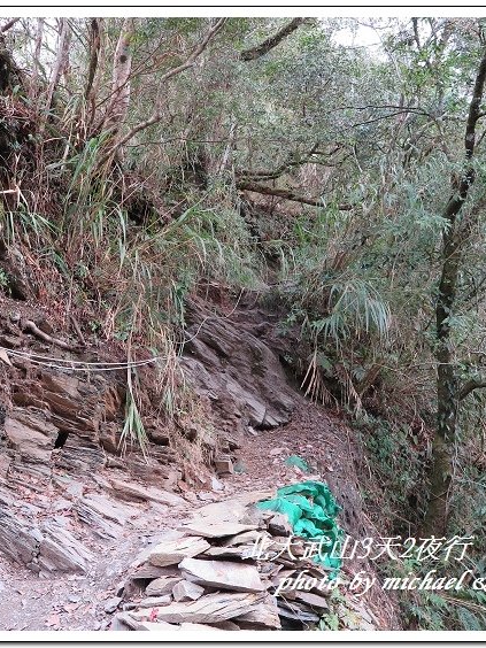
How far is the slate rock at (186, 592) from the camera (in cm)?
260.4
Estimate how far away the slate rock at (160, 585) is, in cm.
270.7
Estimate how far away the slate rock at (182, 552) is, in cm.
286.5
